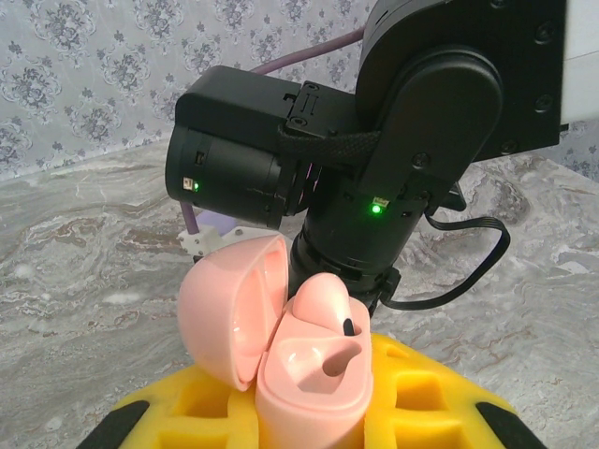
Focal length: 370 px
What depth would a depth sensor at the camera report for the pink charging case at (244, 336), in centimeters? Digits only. 6.7
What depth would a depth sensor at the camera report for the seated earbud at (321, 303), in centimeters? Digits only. 7.8
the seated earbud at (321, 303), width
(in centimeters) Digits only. 1.2
